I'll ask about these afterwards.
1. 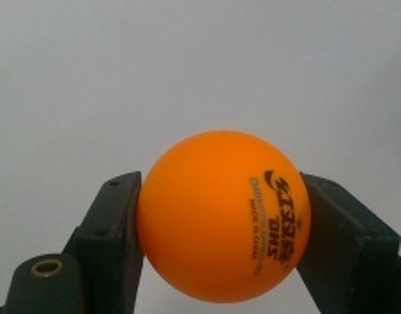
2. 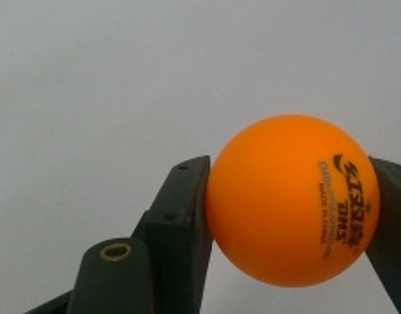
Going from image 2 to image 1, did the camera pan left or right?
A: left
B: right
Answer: B
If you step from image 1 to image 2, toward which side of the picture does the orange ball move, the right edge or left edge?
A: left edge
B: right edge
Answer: B
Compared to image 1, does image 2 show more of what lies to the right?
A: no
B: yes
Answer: A
